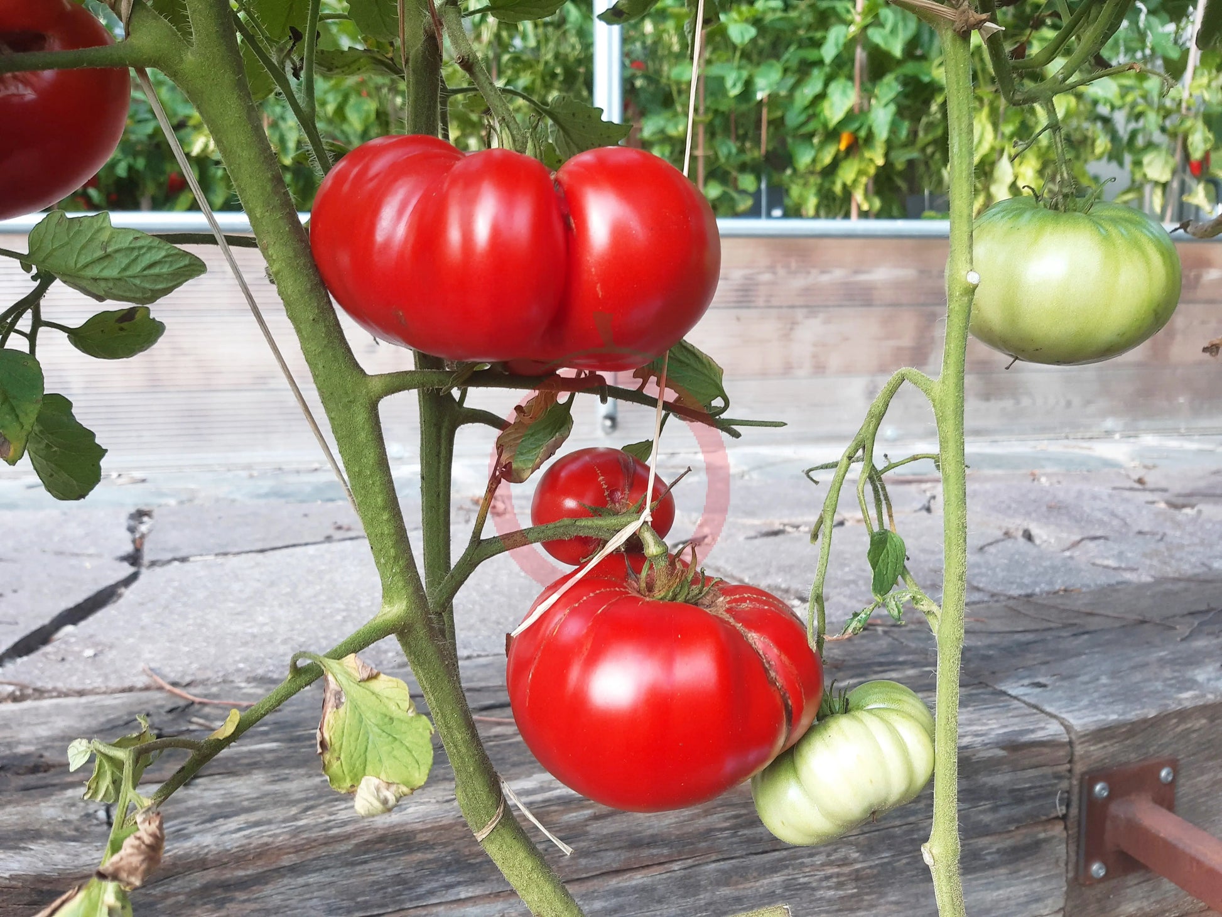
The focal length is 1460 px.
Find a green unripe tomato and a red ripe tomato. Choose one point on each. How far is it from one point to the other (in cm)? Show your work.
Green unripe tomato: at (1069, 280), depth ≈ 54.1 cm
Red ripe tomato: at (516, 253), depth ≈ 39.7 cm
Offset in the image plane ≈ 19.6 cm
Depth offset = 54.1 - 39.7 = 14.4 cm
Straight-line distance = √(offset in the image plane² + depth offset²) = √(19.6² + 14.4²) = 24.3 cm
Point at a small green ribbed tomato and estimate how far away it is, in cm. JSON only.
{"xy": [848, 765], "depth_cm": 48.3}
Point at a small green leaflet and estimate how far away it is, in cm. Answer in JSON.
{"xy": [109, 258], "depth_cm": 42.7}
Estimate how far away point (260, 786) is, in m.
0.708
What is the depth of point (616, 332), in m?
0.405
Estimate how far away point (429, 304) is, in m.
0.401
